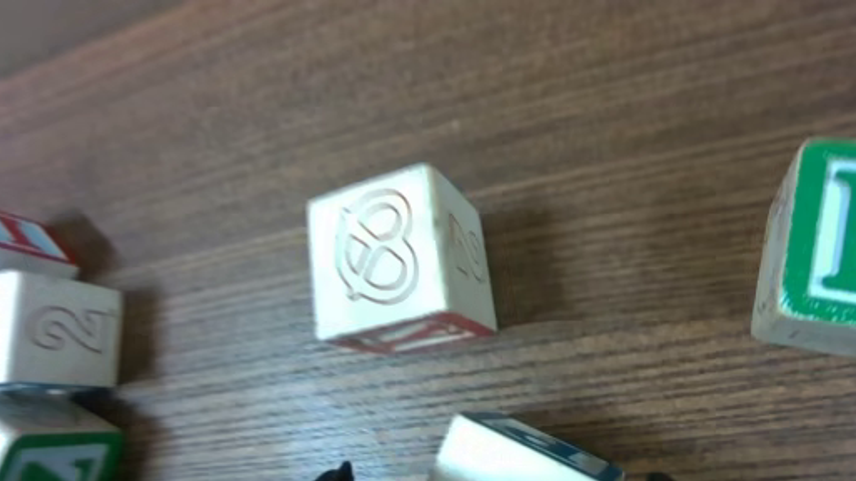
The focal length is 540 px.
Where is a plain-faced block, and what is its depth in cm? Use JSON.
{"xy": [44, 319], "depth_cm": 14.7}
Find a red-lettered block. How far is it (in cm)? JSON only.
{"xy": [10, 241], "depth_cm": 16.3}
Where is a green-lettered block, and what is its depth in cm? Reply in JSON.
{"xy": [44, 443], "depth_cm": 13.9}
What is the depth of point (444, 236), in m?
0.108
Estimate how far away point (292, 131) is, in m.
0.163
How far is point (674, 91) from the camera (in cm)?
12.9
